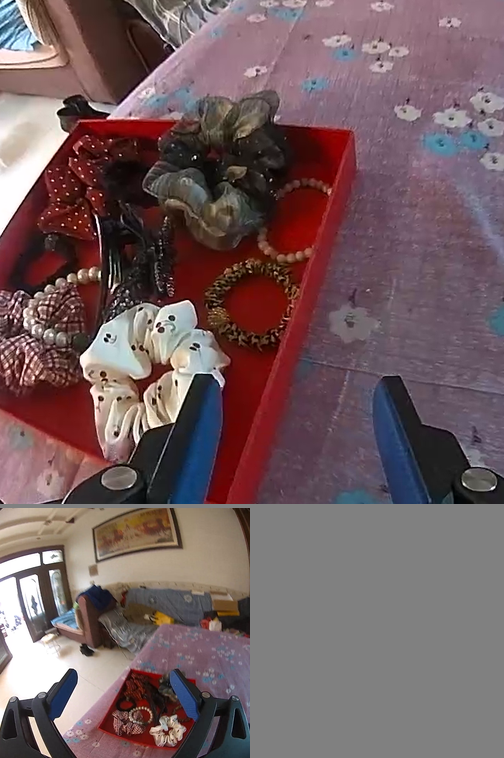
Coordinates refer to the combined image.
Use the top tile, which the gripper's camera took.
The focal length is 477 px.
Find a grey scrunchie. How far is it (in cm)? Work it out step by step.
Pixel: (218, 166)
Opposite edges: (181, 218), (275, 116)
Span in pixels = √((275 − 181)² + (218 − 116)²) = 139 px
True span ≈ 8.5 cm
Distance = focal length × true span ÷ span in pixels = 477 × 8.5 ÷ 139 = 29.2 cm
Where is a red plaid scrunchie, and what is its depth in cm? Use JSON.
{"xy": [20, 345], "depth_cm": 24.7}
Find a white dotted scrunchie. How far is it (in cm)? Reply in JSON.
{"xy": [144, 368], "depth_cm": 23.5}
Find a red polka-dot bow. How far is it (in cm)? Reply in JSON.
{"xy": [75, 190], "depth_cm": 32.4}
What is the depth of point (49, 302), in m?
0.273
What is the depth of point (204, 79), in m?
0.431
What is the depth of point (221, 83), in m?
0.425
